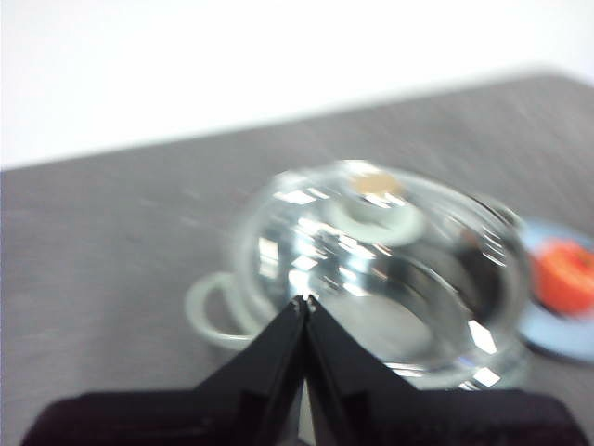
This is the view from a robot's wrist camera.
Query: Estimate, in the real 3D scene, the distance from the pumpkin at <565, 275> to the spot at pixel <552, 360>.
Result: 85 millimetres
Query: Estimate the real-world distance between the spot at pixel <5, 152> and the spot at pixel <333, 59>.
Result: 614 millimetres
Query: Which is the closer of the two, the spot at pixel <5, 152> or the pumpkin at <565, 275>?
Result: the pumpkin at <565, 275>
